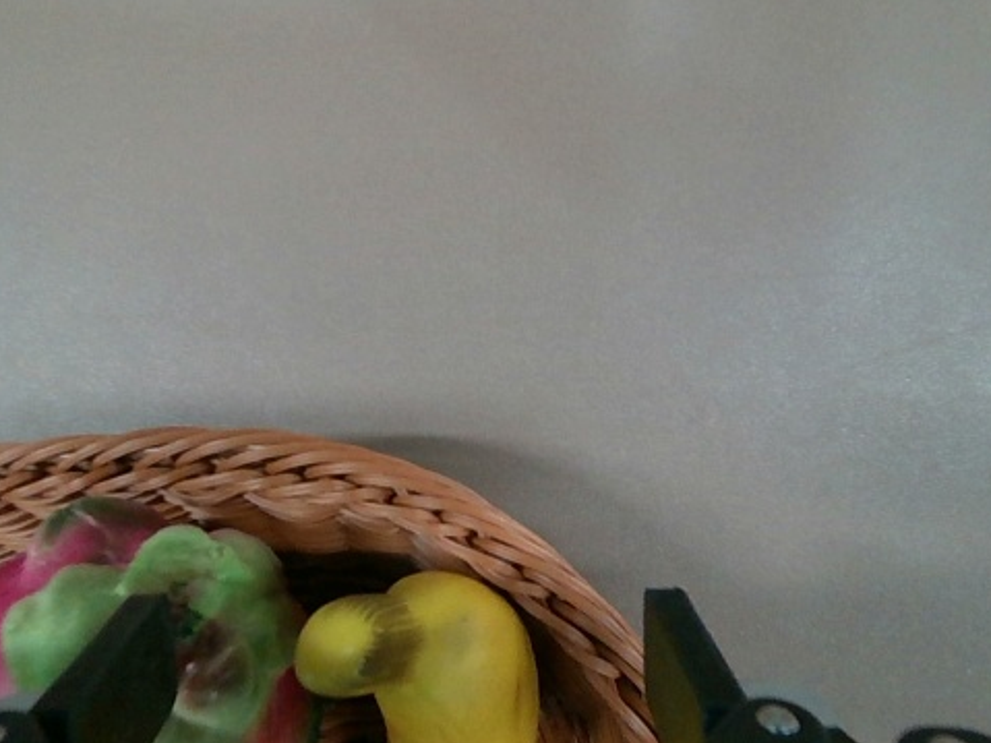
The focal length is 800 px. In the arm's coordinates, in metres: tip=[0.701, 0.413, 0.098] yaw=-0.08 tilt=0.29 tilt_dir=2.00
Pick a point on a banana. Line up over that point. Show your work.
Banana: at (437, 644)
Spot straight below the gripper: (432, 581)
Offset right in the image ≈ 0.002 m
Offset up in the image ≈ -0.013 m
Image right, in the arm's axes = (cos(yaw), sin(yaw)) = (cos(-0.08), sin(-0.08)) = (0.997, -0.080)
Image up, in the arm's axes = (-sin(yaw), cos(yaw)) = (0.080, 0.997)
Move = offset right × image right + offset up × image up = 0.002 × (0.997, -0.080) + (-0.013) × (0.080, 0.997) = (0.001, -0.013) m
Target = tip + move = (0.701, 0.413) + (0.001, -0.013) = (0.702, 0.400) m
Distance to move = √(0.001² + (-0.013)²) = 0.013 m
Lined up to begin with (within 0.02 m)? 0.013 < 0.02, so yes
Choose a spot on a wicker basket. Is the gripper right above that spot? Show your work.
Wicker basket: at (354, 518)
Spot straight below the gripper: (432, 581)
Offset right in the image ≈ -0.021 m
Offset up in the image ≈ 0.013 m
Image right, in the arm's axes = (cos(yaw), sin(yaw)) = (cos(-0.08), sin(-0.08)) = (0.997, -0.080)
Image up, in the arm's axes = (-sin(yaw), cos(yaw)) = (0.080, 0.997)
Move = offset right × image right + offset up × image up = -0.021 × (0.997, -0.080) + 0.013 × (0.080, 0.997) = (-0.020, 0.015) m
Target = tip + move = (0.701, 0.413) + (-0.020, 0.015) = (0.681, 0.428) m
Distance to move = √((-0.020)² + 0.015²) = 0.025 m
Lined up (within 0.02 m)? 0.025 ≥ 0.02, so no
